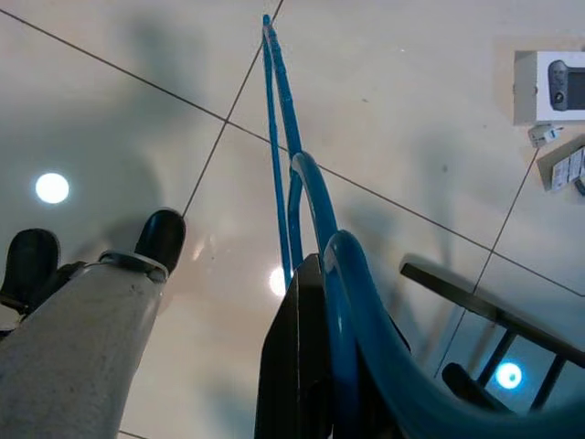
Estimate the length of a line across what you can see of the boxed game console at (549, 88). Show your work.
Real span ≈ 12.9 cm
Edge pixels: (549, 51), (549, 122)
Span in pixels = 122 − 51 = 71 px
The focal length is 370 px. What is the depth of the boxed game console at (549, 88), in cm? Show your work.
Distance from the camera = focal length × real span ÷ span in pixels = 370 × 12.9 ÷ 71 = 67.2 cm
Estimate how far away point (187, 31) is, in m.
0.625
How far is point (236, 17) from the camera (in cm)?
63.5
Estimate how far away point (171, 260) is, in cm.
61.4
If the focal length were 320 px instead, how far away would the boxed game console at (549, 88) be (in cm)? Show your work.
Distance from the camera = focal length × real span ÷ span in pixels = 320 × 12.9 ÷ 71 = 58.1 cm
